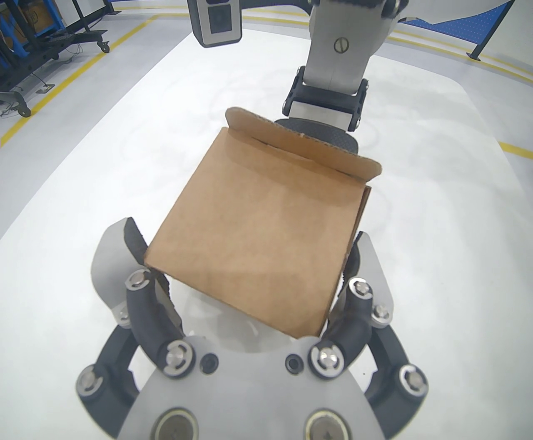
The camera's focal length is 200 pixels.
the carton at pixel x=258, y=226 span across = 9 cm
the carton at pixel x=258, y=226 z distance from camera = 10 cm
